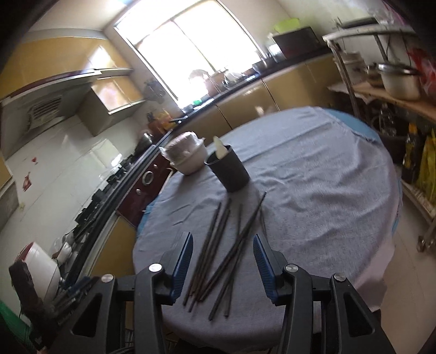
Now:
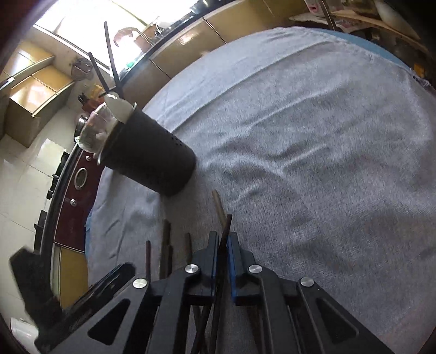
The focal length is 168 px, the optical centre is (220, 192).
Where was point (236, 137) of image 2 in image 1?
[269, 170]
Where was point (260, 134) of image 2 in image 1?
[280, 170]
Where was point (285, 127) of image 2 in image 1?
[290, 168]
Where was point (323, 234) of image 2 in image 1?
[293, 200]
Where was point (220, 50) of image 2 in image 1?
[271, 116]
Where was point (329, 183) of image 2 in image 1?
[299, 186]
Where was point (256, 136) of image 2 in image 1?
[278, 171]
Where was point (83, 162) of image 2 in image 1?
[152, 168]
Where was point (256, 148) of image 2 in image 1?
[276, 175]
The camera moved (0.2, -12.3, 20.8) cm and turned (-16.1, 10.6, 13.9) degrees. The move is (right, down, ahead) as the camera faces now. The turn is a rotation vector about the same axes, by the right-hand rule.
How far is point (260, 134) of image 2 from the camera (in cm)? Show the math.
Match in image 1: (280, 170)
Lens distortion: small
Corrected for the turn = (280, 170) rotated by (16.1, -10.6, -13.9) degrees = (238, 110)
Shift in y = 110 - 134 = -24 px
Pixels from centre = 110 - 192 = -82 px
Depth = (focal length * move down - pixels from centre * move ahead) / shift = (168 * (-12.3) - (-82) * 20.8) / (-24) = (-2066.4 - (-1705.6)) / (-24) = -360.8 / (-24) = 15.0 cm
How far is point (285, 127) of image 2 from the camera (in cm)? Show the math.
Match in image 1: (290, 168)
Lens distortion: too large to triangulate
Depth ~ 14.3 cm
